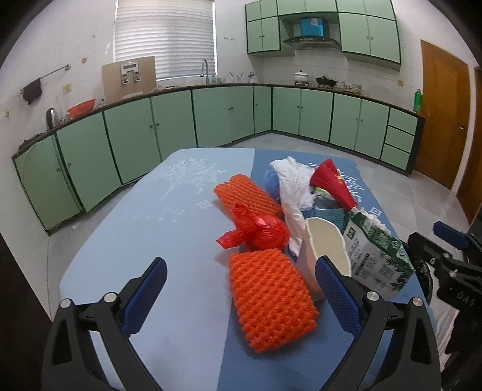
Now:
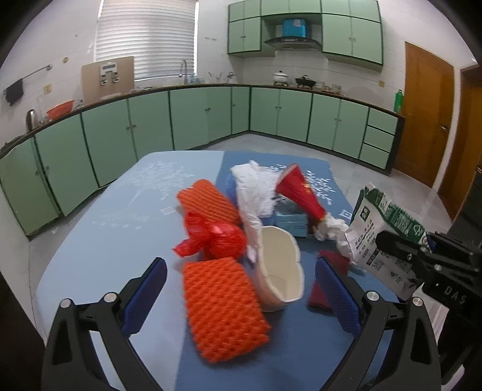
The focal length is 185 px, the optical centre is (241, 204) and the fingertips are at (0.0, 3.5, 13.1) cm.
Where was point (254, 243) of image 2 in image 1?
[296, 235]
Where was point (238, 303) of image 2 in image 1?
[289, 290]
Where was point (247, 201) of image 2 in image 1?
[291, 195]
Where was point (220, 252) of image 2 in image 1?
[264, 243]
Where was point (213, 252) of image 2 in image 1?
[257, 243]
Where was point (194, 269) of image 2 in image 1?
[241, 260]
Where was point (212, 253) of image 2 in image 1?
[256, 245]
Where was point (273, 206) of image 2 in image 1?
[313, 200]
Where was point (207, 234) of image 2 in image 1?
[252, 225]
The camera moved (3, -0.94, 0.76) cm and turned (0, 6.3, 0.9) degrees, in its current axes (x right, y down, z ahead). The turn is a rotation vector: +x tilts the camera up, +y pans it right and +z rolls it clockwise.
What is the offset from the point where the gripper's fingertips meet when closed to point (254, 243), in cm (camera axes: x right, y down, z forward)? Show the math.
In image 1: (296, 235)
Lens distortion: too large to triangulate
Depth by eye ≈ 23.9 cm
Right of the camera = (x − centre x) × depth ÷ focal length = (254 − 241) × 23.9 ÷ 185 = 1.7 cm
Down from the camera = (y − centre y) × depth ÷ focal length = (243 − 204) × 23.9 ÷ 185 = 5.0 cm
Offset = (right, down, depth) − fingertips = (1.7, 5.0, 23.9) − (0.0, 3.5, 13.1) = (1.7, 1.5, 10.8) cm
Between the fingers? no
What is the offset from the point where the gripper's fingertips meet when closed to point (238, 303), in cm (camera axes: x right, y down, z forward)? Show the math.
In image 1: (289, 290)
Lens distortion: too large to triangulate
Depth by eye ≈ 14.2 cm
Right of the camera ≈ -0.3 cm
Down from the camera ≈ 8.4 cm
Offset = (right, down, depth) − fingertips = (-0.3, 8.4, 14.2) − (0.0, 3.5, 13.1) = (-0.3, 4.9, 1.1) cm
Between the fingers? no
